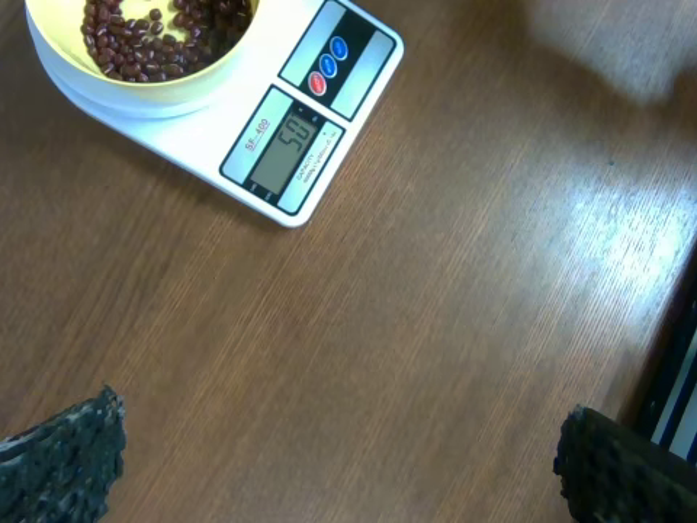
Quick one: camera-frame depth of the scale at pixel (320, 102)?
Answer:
Roughly 30.6 centimeters
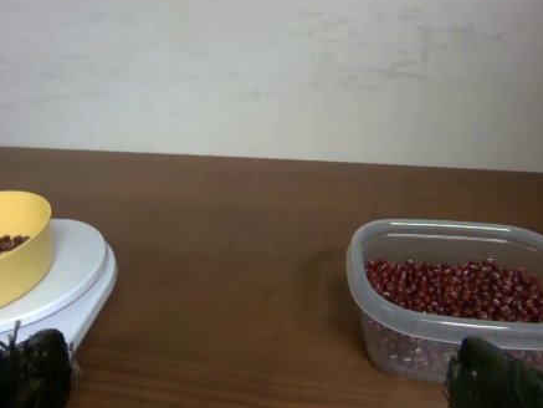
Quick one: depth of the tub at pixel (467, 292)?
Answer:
Roughly 30.6 centimeters
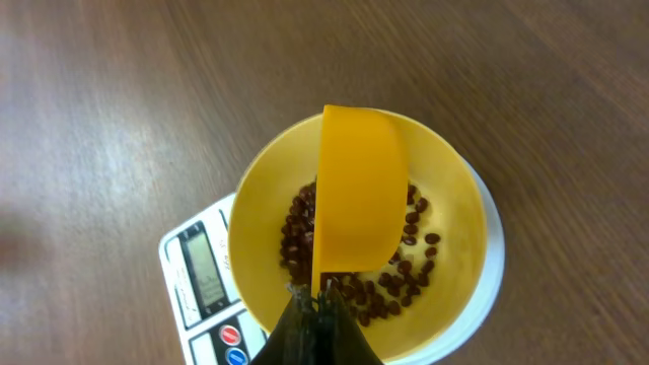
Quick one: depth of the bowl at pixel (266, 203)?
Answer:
Roughly 18.1 centimeters
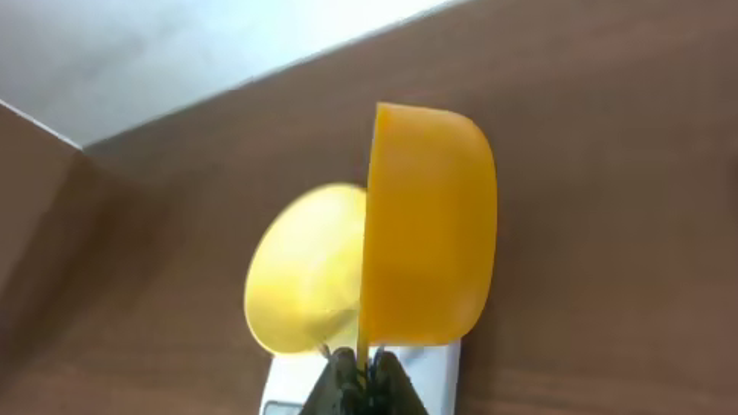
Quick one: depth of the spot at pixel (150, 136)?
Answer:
Roughly 81.8 centimeters
